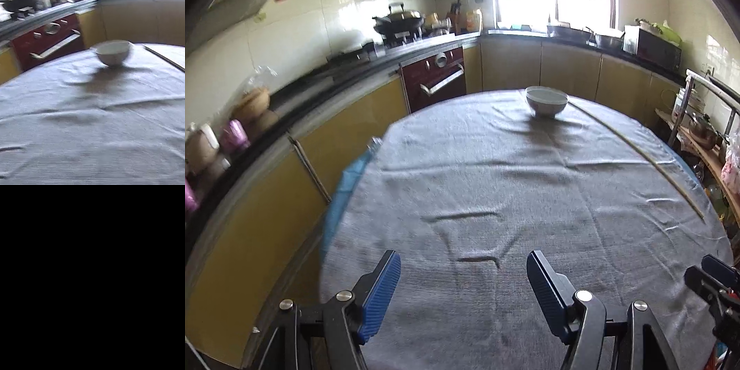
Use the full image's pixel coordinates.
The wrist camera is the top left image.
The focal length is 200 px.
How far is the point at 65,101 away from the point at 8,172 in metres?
0.215

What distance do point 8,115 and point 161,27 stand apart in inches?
51.55

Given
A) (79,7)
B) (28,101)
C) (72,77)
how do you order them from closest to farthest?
(28,101), (72,77), (79,7)

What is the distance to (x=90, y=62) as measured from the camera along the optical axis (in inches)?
25.54

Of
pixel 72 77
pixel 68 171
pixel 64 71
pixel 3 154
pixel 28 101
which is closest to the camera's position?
pixel 68 171

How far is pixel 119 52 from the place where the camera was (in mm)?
535

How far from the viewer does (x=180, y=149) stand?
275 mm

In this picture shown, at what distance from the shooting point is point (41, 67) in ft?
2.380

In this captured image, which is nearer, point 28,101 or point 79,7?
point 28,101

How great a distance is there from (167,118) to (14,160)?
289 mm

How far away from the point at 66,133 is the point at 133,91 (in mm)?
181

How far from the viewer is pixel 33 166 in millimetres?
301

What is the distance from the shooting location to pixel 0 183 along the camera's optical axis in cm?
28.1

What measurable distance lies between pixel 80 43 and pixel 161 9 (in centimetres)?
66.7

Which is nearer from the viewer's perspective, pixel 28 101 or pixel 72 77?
pixel 28 101

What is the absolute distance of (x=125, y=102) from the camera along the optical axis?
41.1cm

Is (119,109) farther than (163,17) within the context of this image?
No

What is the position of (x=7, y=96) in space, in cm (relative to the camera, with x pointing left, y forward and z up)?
(26.4, 58.2, -0.2)

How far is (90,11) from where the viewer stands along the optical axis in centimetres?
139.4

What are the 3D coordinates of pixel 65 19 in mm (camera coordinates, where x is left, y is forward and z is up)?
(152, 1124, 440)

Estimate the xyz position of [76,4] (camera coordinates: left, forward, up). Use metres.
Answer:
(0.099, 1.252, 0.607)

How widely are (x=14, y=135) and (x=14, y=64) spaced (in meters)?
0.517

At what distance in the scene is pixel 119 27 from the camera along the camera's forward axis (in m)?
1.559
